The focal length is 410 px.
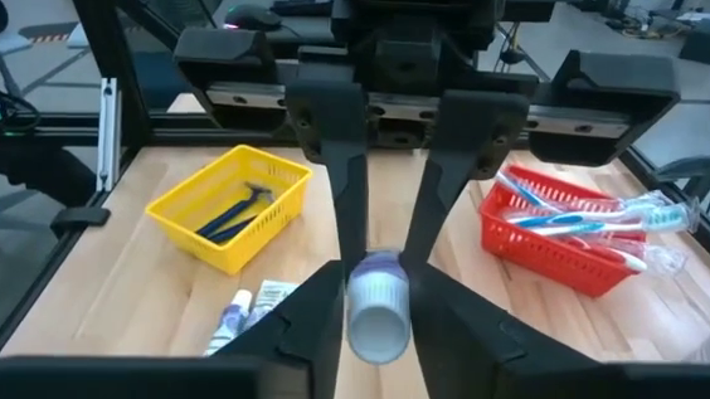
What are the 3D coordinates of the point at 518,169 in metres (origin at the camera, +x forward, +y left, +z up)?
(0.492, -0.195, 0.036)

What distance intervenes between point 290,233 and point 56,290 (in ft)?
0.80

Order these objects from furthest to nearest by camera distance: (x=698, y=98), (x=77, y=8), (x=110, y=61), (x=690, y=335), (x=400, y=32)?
1. (x=698, y=98)
2. (x=110, y=61)
3. (x=77, y=8)
4. (x=690, y=335)
5. (x=400, y=32)

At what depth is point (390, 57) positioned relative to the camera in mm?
148

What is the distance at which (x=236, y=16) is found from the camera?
835 millimetres

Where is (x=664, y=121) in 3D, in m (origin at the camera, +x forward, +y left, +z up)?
(2.612, -1.957, 0.494)

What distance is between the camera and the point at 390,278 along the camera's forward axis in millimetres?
106

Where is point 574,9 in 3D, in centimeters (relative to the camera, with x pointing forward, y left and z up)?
(453.1, -241.1, 208.7)

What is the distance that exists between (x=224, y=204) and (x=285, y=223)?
0.09 metres

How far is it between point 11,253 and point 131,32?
1376 mm

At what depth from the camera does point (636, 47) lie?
361.1cm

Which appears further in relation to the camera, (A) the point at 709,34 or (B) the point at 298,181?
(A) the point at 709,34

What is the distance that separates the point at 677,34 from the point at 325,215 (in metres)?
4.76

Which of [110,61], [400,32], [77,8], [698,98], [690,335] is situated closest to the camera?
[400,32]

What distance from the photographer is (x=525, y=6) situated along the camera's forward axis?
0.85m

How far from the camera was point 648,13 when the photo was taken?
4.06m

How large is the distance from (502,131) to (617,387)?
4.71 inches

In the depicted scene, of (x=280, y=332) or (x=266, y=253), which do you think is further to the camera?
(x=266, y=253)

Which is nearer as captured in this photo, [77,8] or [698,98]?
[77,8]

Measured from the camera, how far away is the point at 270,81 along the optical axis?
0.17m

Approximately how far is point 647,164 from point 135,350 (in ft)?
2.20

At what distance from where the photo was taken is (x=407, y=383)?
0.34 m

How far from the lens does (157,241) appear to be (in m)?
0.46
